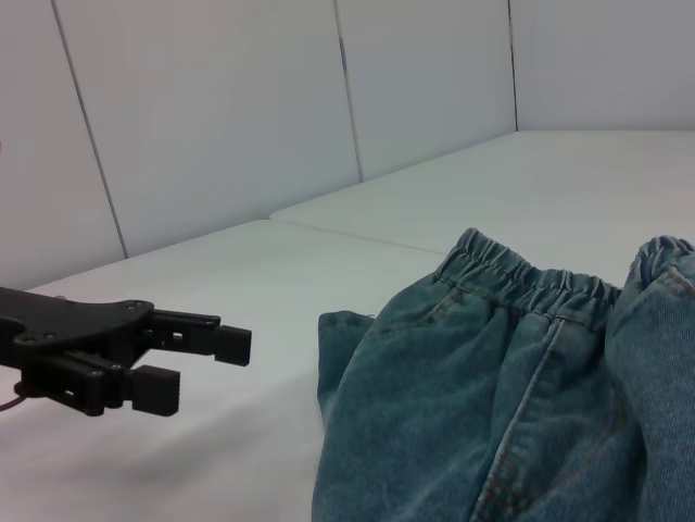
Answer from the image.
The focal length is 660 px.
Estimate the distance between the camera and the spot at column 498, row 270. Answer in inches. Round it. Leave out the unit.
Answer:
16
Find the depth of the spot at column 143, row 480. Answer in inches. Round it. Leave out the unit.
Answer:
15
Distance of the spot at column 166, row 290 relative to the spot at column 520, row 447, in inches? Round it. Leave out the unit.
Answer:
20
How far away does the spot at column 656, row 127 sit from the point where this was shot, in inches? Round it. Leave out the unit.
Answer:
42
